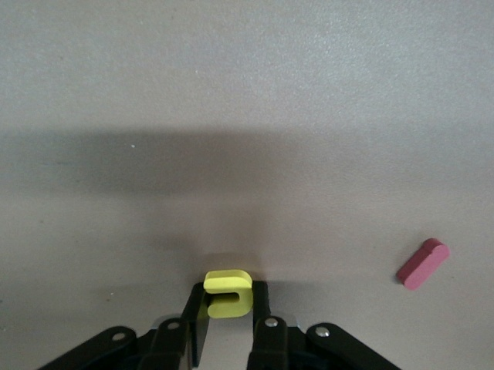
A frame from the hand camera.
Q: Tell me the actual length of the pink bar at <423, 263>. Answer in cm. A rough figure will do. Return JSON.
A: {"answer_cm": 3}
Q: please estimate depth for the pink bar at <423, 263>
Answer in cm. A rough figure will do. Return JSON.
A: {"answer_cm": 15}
